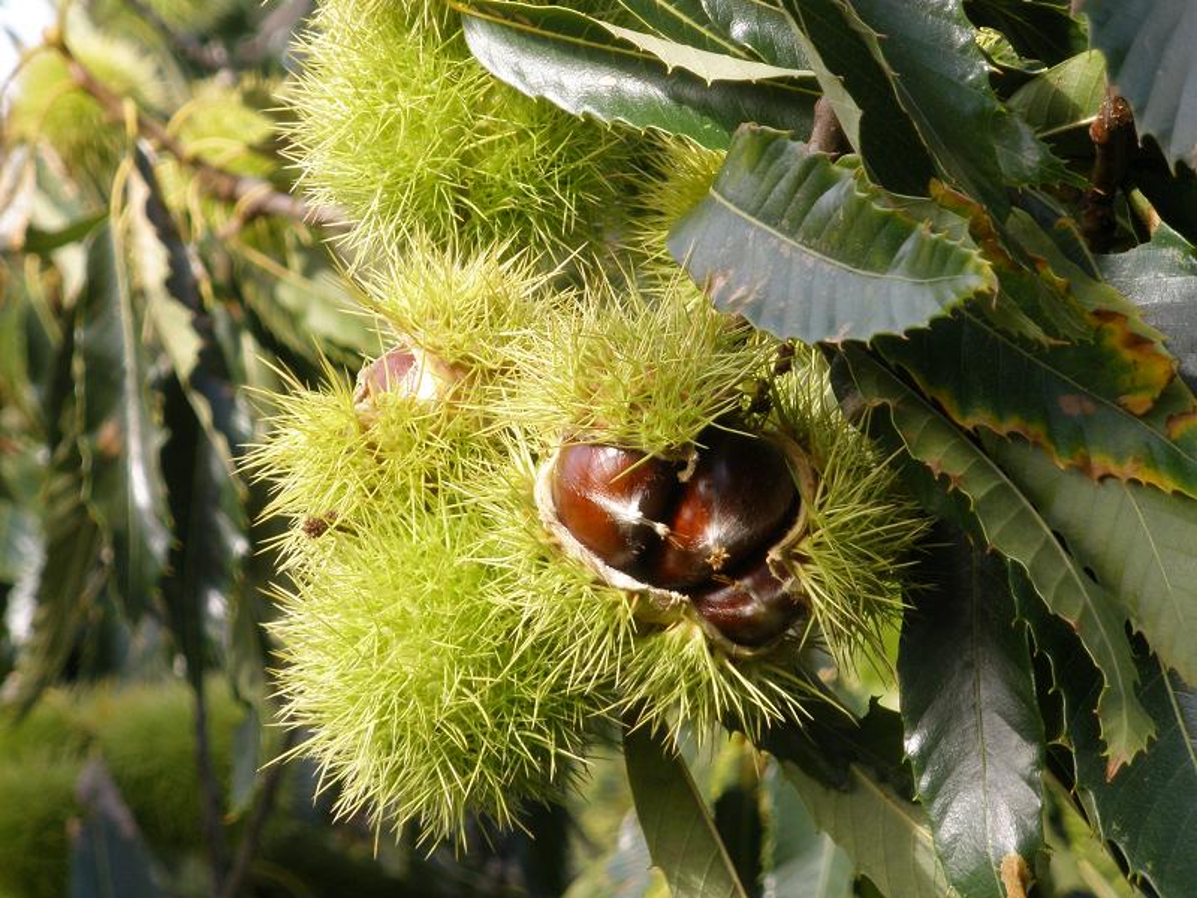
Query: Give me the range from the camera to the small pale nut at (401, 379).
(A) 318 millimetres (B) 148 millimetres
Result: A
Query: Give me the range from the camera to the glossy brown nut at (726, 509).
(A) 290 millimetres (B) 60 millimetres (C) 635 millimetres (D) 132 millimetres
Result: A
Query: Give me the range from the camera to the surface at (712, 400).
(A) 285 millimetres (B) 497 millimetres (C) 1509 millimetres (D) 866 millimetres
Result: A
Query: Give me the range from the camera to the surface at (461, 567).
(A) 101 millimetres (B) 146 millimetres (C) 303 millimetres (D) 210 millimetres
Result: C
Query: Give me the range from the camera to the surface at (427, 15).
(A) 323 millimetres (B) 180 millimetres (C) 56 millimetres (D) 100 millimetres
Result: A
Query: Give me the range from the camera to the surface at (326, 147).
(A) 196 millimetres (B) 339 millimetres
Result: B
